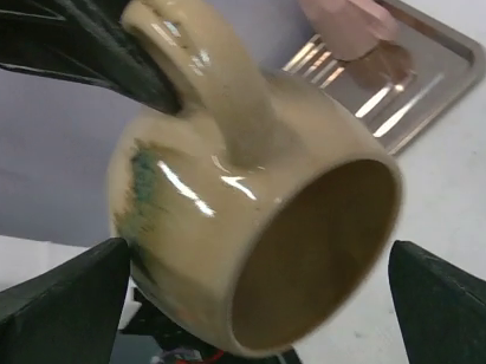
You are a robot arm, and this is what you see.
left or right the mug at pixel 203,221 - left
